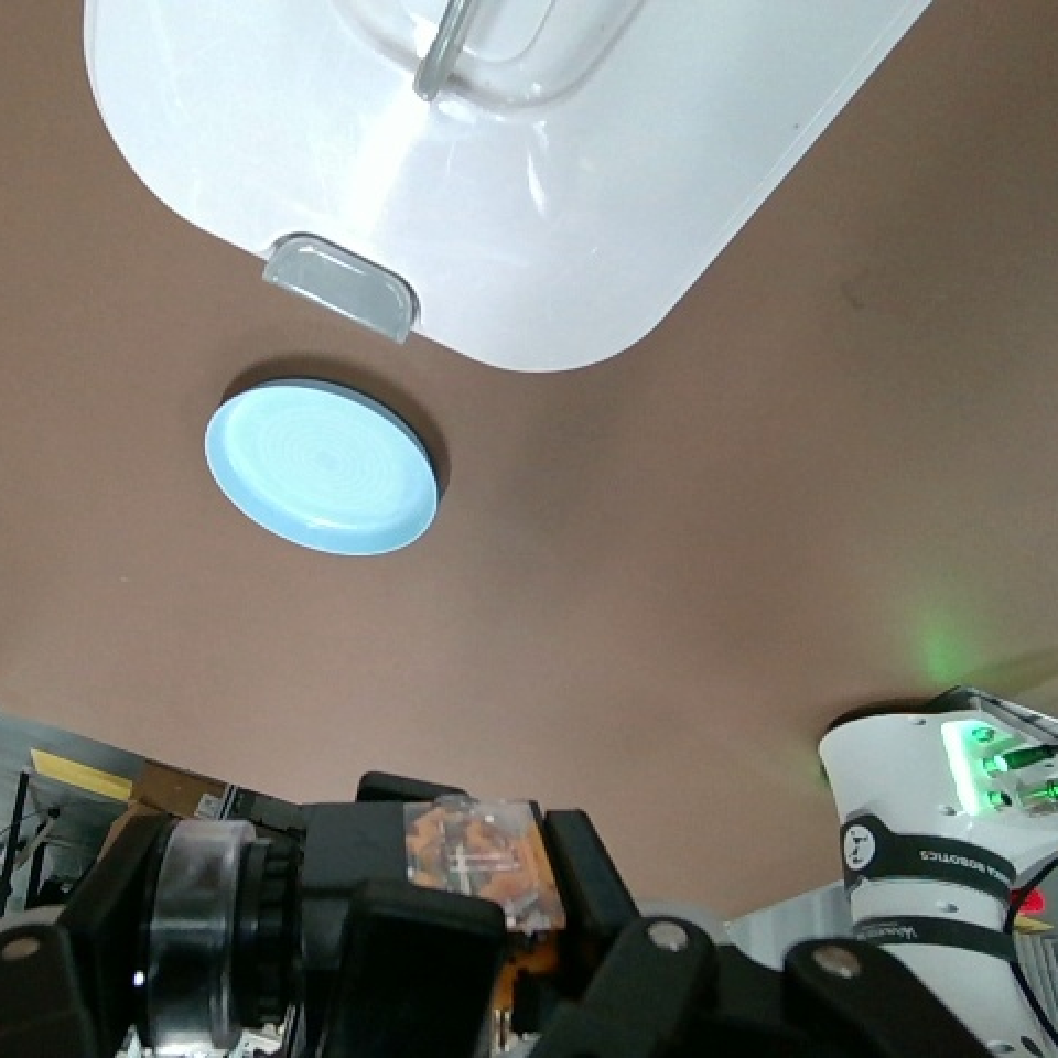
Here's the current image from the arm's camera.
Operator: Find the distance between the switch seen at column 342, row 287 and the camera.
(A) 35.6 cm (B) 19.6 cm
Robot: (A)
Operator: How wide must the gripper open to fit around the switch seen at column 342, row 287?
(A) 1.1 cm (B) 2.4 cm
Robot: (B)
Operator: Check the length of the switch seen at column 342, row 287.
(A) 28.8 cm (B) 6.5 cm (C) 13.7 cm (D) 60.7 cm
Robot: (B)
